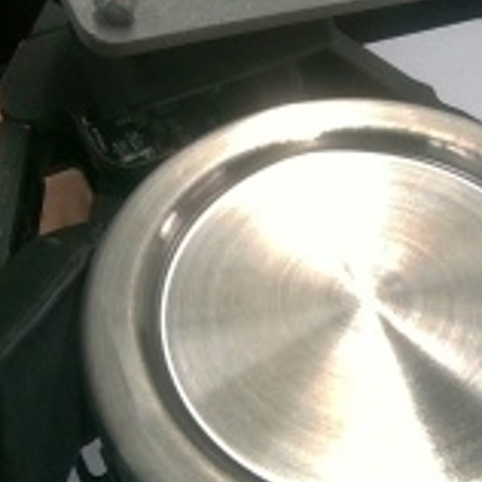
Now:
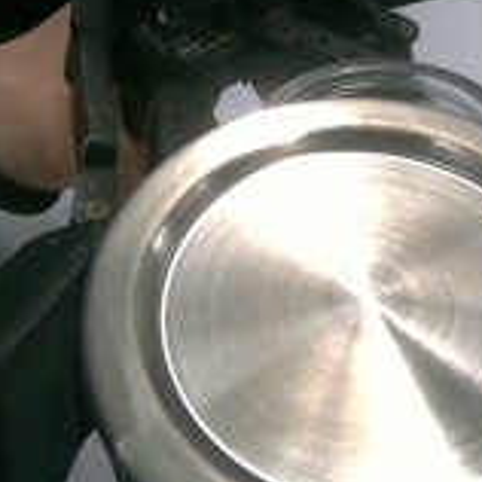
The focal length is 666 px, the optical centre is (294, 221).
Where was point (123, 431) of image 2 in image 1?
on the gripper
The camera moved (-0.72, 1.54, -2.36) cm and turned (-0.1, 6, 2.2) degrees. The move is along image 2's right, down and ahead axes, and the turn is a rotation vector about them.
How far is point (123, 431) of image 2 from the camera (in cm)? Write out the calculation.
Match in image 1: it moves with the camera, so can't triangulate
Depth ≈ 6.7 cm
